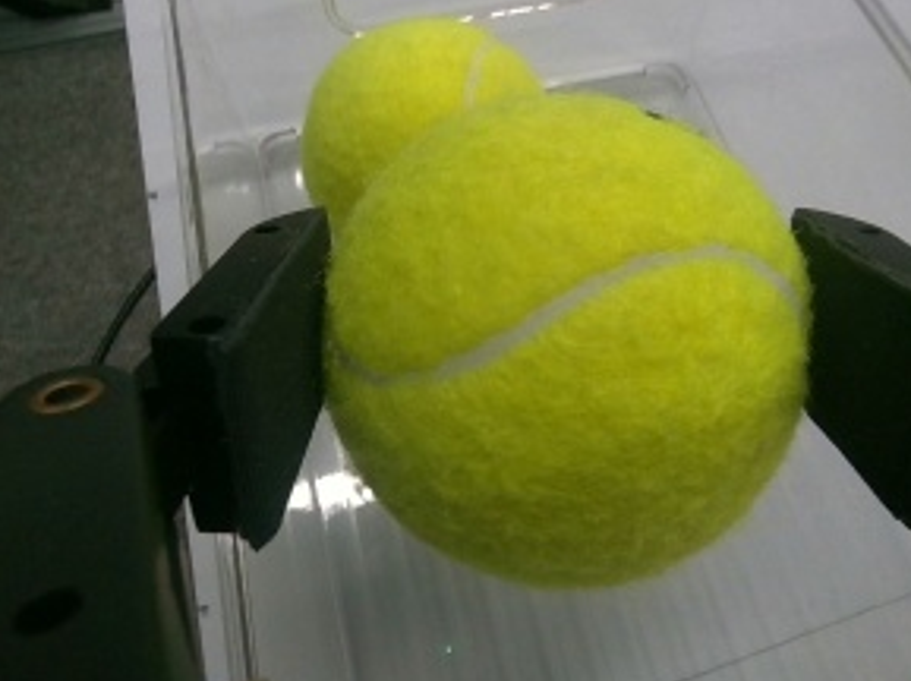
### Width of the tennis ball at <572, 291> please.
about 5.2 cm

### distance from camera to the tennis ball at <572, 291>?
about 6.1 cm

